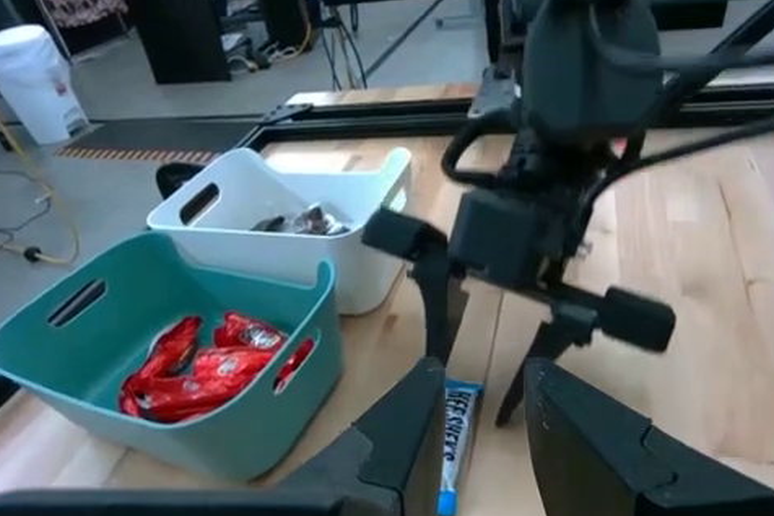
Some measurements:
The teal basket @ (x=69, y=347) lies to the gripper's left.
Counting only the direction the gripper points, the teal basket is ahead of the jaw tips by 0.24 metres.
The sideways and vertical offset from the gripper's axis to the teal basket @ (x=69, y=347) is 0.27 metres to the left and 0.11 metres down.
